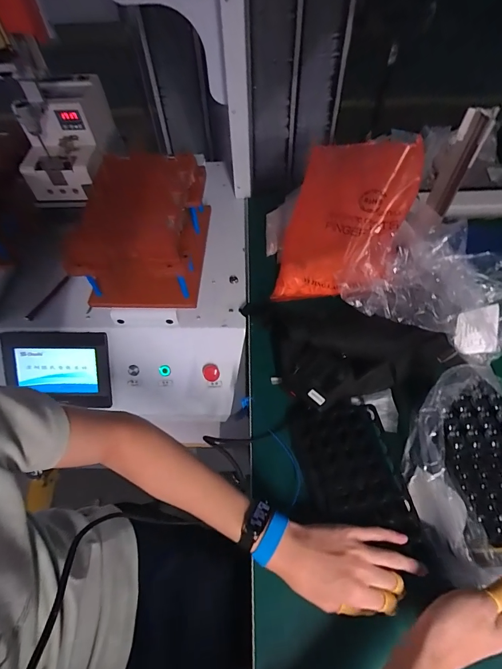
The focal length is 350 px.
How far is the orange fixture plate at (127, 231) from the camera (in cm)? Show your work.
Edge pixels: (136, 153), (136, 307)
Physical size: about 27.9 cm
Size in the image = 307 - 153 = 154 px
Distance from the camera = focal length * physical size / size in the image = 350 * 27.9 / 154 = 63.4 cm
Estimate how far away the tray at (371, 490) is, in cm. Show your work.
Edge pixels: (340, 402), (424, 606)
Physical size: about 27.8 cm
Size in the image = sqrt((424 - 340)^2 + (606 - 402)^2) = 221 px
Distance from the camera = focal length * physical size / size in the image = 350 * 27.8 / 221 = 44.0 cm
